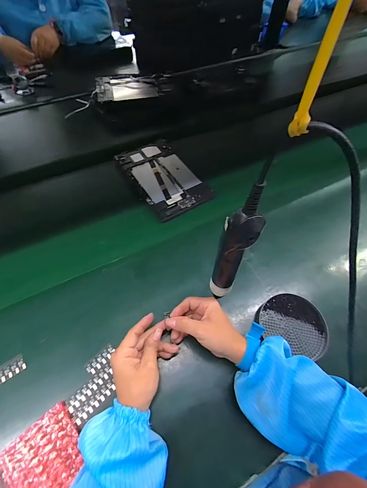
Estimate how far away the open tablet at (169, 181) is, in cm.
58.7
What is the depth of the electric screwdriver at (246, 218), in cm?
28.6
